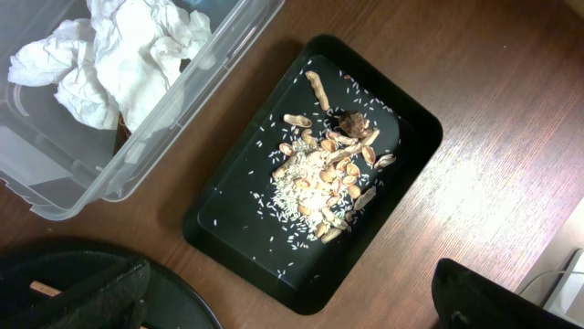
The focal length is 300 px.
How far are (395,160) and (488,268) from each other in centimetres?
19.8

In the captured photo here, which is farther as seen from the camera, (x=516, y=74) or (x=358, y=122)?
(x=516, y=74)

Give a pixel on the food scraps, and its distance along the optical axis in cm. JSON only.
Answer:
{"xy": [328, 174], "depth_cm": 35.6}

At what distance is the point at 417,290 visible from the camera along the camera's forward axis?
385mm

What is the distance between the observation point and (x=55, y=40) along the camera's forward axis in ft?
0.97

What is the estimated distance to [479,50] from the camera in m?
0.37

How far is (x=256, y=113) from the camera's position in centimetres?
33.6

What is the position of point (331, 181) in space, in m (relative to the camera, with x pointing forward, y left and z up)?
(0.358, -0.051, -0.021)

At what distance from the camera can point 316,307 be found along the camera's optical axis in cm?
33.4

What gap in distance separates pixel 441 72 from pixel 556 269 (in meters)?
1.28

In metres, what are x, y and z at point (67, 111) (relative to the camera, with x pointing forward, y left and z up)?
(0.331, 0.250, 0.058)

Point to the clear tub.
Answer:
(55, 200)

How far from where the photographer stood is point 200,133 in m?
0.35

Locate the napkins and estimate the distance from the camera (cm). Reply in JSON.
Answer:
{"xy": [109, 55], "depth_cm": 27.8}

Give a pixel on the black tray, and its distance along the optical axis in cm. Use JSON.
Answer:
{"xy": [411, 128], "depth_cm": 36.4}

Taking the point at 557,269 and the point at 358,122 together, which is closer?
the point at 358,122

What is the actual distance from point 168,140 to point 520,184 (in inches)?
17.80

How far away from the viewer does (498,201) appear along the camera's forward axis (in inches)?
15.24

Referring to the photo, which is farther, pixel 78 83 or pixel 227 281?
pixel 227 281

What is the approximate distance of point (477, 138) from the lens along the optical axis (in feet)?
1.25
